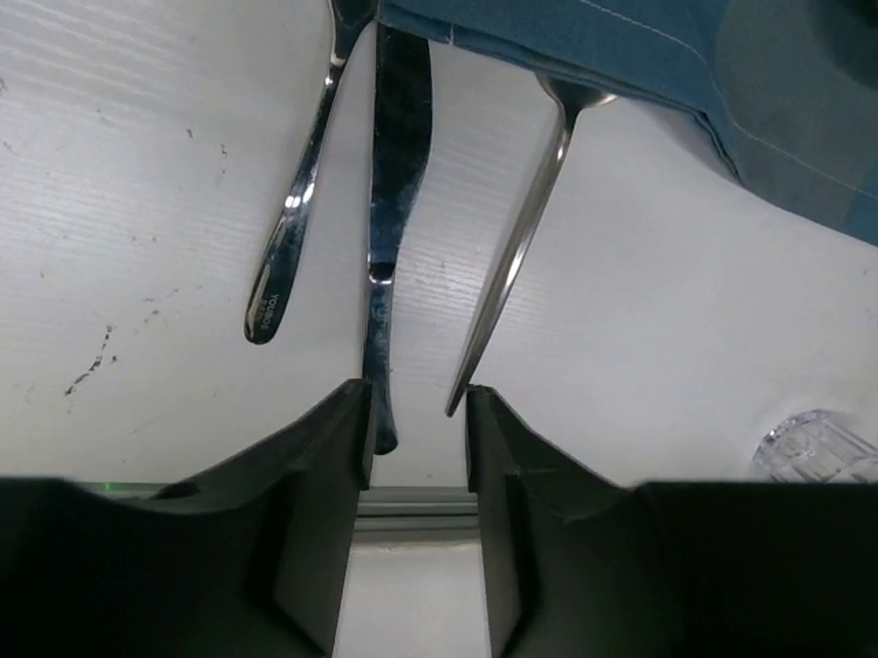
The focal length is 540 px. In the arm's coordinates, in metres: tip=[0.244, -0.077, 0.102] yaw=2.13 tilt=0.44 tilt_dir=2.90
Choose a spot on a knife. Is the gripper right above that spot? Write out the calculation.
Knife: at (404, 82)
Going straight down, the gripper lands at: (353, 254)
Offset right in the image: about 0.023 m
Offset up in the image: about 0.066 m
Image right, in the arm's axes = (cos(yaw), sin(yaw)) = (cos(2.13), sin(2.13)) = (-0.531, 0.848)
Image up, in the arm's axes = (-sin(yaw), cos(yaw)) = (-0.848, -0.531)
Move = offset right * image right + offset up * image up = 0.023 * (-0.531, 0.848) + 0.066 * (-0.848, -0.531) = (-0.068, -0.016) m
Target = tip + move = (0.244, -0.077) + (-0.068, -0.016) = (0.176, -0.093) m
Distance to move = sqrt((-0.068)^2 + (-0.016)^2) = 0.070 m
Lined up (within 0.02 m)? 0.070 >= 0.02, so no
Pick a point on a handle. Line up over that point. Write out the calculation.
Handle: at (376, 348)
Going straight down, the gripper lands at: (353, 254)
Offset right in the image: about 0.008 m
Offset up in the image: about -0.050 m
Image right, in the arm's axes = (cos(yaw), sin(yaw)) = (cos(2.13), sin(2.13)) = (-0.531, 0.848)
Image up, in the arm's axes = (-sin(yaw), cos(yaw)) = (-0.848, -0.531)
Move = offset right * image right + offset up * image up = 0.008 * (-0.531, 0.848) + (-0.050) * (-0.848, -0.531) = (0.038, 0.033) m
Target = tip + move = (0.244, -0.077) + (0.038, 0.033) = (0.282, -0.044) m
Distance to move = sqrt(0.038^2 + 0.033^2) = 0.050 m
Already lined up (within 0.02 m)? 0.050 >= 0.02, so no
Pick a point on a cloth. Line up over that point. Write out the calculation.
Cloth: at (775, 76)
Going straight down, the gripper lands at: (353, 254)
Offset right in the image: about 0.189 m
Offset up in the image: about 0.063 m
Image right, in the arm's axes = (cos(yaw), sin(yaw)) = (cos(2.13), sin(2.13)) = (-0.531, 0.848)
Image up, in the arm's axes = (-sin(yaw), cos(yaw)) = (-0.848, -0.531)
Move = offset right * image right + offset up * image up = 0.189 * (-0.531, 0.848) + 0.063 * (-0.848, -0.531) = (-0.154, 0.127) m
Target = tip + move = (0.244, -0.077) + (-0.154, 0.127) = (0.090, 0.050) m
Distance to move = sqrt((-0.154)^2 + 0.127^2) = 0.200 m
Already lined up (within 0.02 m)? 0.200 >= 0.02, so no
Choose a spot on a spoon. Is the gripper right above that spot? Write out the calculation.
Spoon: at (571, 96)
Going straight down, the gripper lands at: (353, 254)
Offset right in the image: about 0.090 m
Offset up in the image: about 0.058 m
Image right, in the arm's axes = (cos(yaw), sin(yaw)) = (cos(2.13), sin(2.13)) = (-0.531, 0.848)
Image up, in the arm's axes = (-sin(yaw), cos(yaw)) = (-0.848, -0.531)
Move = offset right * image right + offset up * image up = 0.090 * (-0.531, 0.848) + 0.058 * (-0.848, -0.531) = (-0.097, 0.046) m
Target = tip + move = (0.244, -0.077) + (-0.097, 0.046) = (0.147, -0.031) m
Distance to move = sqrt((-0.097)^2 + 0.046^2) = 0.107 m
Lined up (within 0.02 m)? 0.107 >= 0.02, so no
